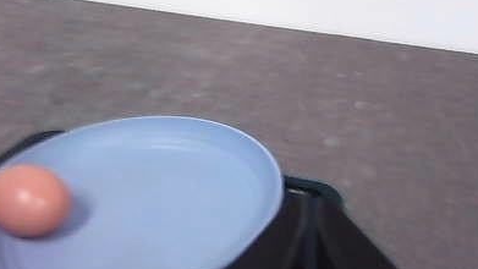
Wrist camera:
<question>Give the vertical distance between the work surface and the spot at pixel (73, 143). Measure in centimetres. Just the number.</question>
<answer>2.4</answer>
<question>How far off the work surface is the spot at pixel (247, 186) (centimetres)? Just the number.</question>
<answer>1.8</answer>
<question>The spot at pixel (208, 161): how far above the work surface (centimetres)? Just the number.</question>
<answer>1.6</answer>
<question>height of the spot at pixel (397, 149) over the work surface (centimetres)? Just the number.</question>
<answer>0.0</answer>
